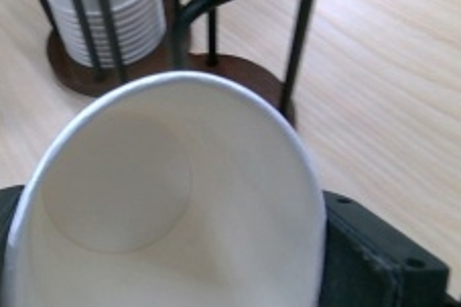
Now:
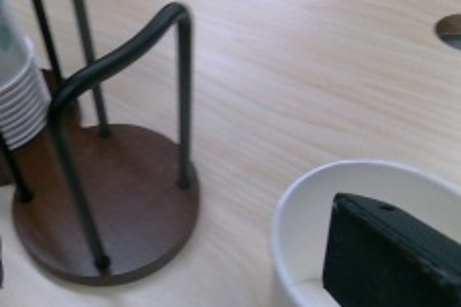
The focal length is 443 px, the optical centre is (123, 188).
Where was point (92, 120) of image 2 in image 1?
[201, 48]
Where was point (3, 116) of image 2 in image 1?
[122, 32]
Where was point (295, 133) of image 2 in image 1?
[409, 87]
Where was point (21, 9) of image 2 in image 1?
out of view
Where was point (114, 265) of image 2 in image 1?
hidden
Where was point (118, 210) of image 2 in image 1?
hidden
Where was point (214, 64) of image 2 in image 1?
[337, 5]
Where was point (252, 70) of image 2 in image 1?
[378, 16]
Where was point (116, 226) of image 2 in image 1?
hidden
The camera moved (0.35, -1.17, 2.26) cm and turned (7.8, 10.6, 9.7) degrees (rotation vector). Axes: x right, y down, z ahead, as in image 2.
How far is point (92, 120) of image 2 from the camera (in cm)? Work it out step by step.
Same point in image 1: (201, 48)
Lens distortion: small
Without the rotation = (201, 48) rotated by (-7.8, -10.6, -9.7) degrees = (99, 109)
Disparity in y = 109 − 120 = -11 px
Pixels from centre = 109 − 188 = -79 px
Depth = (focal length × move down − pixels from centre × move ahead) / disparity = (443 × (-1.17) − (-79) × 2.26) / (-11) = (-518.31 − (-178.54)) / (-11) = -339.77 / (-11) = 30.9 cm
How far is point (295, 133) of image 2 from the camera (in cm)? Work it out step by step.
Same point in image 1: (409, 87)
Lens distortion: small
Without the rotation = (409, 87) rotated by (-7.8, -10.6, -9.7) degrees = (286, 120)
Disparity in y = 120 − 133 = -13 px
Pixels from centre = 120 − 188 = -68 px
Depth = (focal length × move down − pixels from centre × move ahead) / disparity = (443 × (-1.17) − (-68) × 2.26) / (-13) = (-518.31 − (-153.68)) / (-13) = -364.63 / (-13) = 28.0 cm
